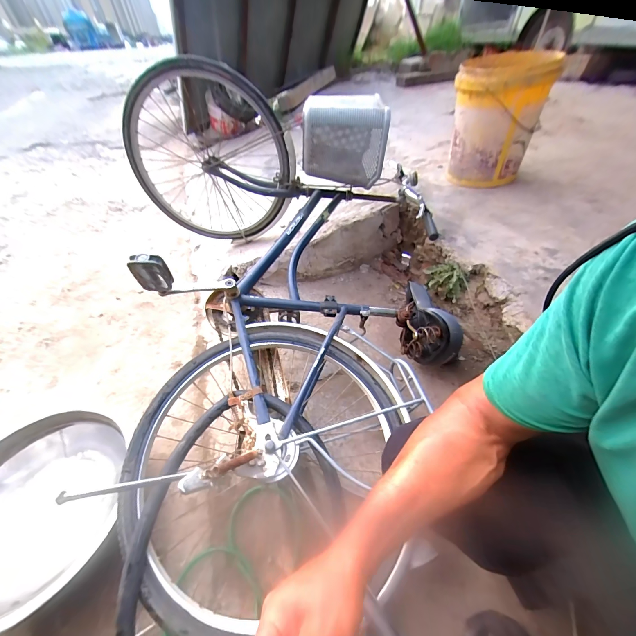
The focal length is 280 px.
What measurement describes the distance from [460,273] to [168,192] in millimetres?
1093

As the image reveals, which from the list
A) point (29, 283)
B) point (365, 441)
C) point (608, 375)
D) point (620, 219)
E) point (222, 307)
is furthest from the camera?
point (29, 283)

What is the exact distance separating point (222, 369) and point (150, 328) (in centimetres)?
36.3

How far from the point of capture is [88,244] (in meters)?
1.47

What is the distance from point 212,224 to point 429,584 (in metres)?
1.26

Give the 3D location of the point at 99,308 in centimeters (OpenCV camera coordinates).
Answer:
(-83.8, -3.5, 108.6)

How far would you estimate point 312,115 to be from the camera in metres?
0.80

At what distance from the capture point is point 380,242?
1.18m

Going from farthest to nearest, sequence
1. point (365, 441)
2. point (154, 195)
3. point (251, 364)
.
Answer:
point (154, 195) > point (365, 441) > point (251, 364)

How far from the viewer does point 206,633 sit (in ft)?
1.40

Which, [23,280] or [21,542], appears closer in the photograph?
[21,542]

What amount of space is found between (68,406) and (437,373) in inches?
41.44

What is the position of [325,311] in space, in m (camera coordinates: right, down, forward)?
(0.019, -0.018, 0.765)

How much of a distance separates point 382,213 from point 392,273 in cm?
24.8

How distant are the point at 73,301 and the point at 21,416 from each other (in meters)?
0.51

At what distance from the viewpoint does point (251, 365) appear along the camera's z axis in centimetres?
61.7

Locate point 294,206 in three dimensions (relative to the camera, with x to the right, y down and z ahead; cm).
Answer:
(-9.3, -44.1, 111.8)

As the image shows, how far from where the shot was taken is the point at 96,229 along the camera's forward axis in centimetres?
158.3

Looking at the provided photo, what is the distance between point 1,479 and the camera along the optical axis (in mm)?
590

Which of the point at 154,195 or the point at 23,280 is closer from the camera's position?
the point at 154,195

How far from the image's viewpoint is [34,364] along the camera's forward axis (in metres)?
0.90

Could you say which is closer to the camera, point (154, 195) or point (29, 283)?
point (154, 195)

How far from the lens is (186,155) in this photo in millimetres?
983
